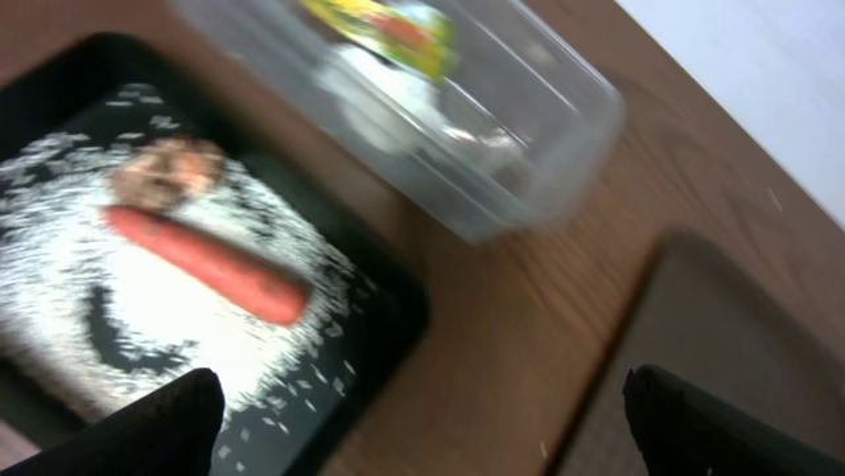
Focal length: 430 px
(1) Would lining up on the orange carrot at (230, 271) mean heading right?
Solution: Nope
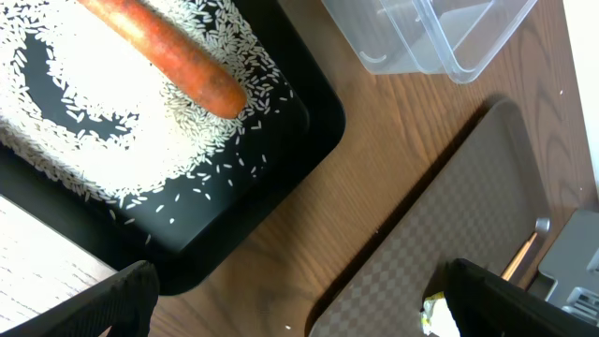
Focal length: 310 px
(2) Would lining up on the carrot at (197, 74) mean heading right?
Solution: Nope
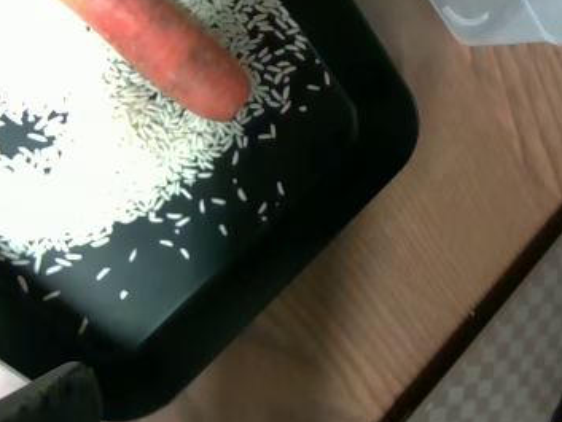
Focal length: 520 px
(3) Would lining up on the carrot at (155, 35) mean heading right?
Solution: Nope
